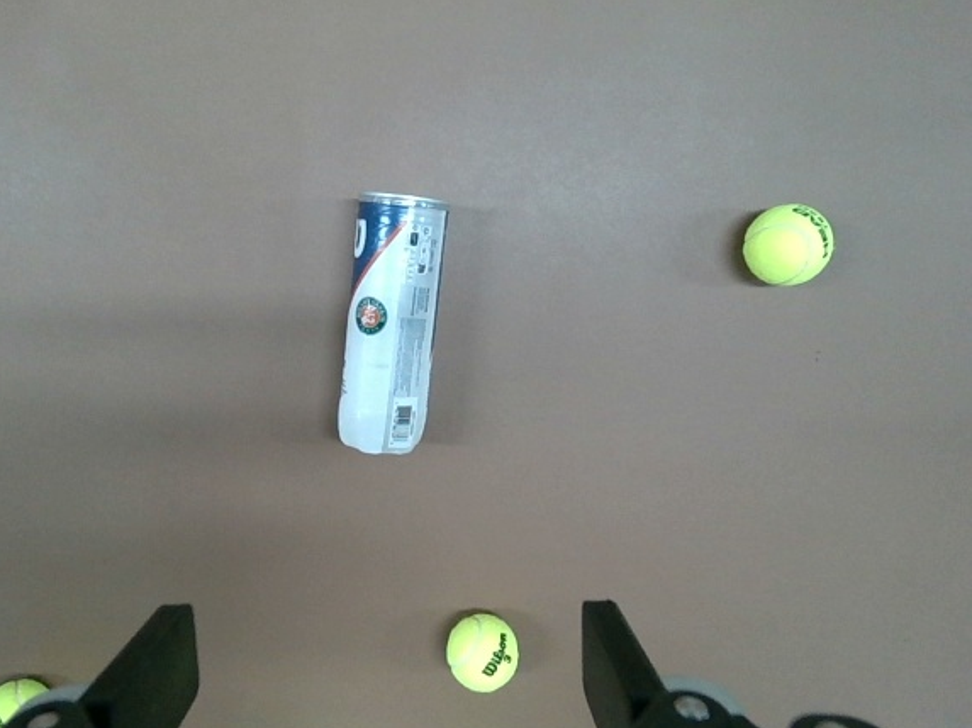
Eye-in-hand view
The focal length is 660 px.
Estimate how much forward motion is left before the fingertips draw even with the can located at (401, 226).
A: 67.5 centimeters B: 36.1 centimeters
B: 36.1 centimeters
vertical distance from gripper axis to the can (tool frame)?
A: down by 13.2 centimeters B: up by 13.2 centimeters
B: up by 13.2 centimeters
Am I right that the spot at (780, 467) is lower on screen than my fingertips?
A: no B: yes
A: no
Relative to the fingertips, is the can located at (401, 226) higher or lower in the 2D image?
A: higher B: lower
A: higher
